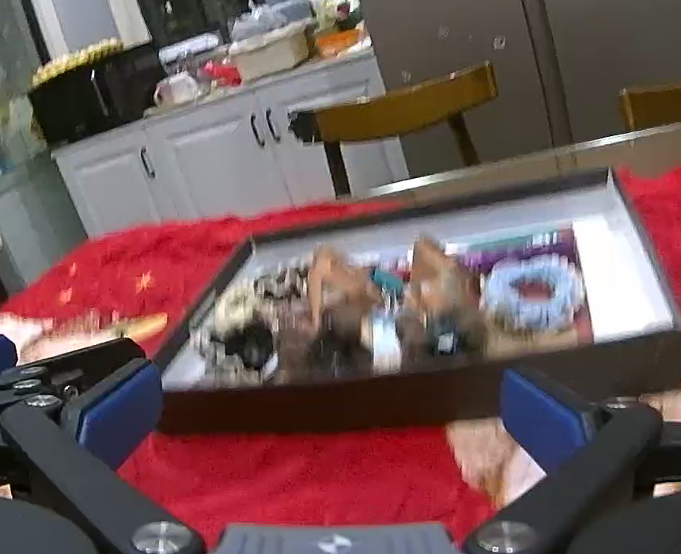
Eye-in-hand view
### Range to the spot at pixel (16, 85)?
84.3 inches

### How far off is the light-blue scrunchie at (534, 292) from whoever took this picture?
13.9 inches

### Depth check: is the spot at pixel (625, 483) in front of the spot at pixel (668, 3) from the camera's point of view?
yes

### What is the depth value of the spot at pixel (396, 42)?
55.5 inches

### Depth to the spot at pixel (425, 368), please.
11.4 inches

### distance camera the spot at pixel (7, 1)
82.2 inches

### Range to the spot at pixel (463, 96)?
44.7 inches

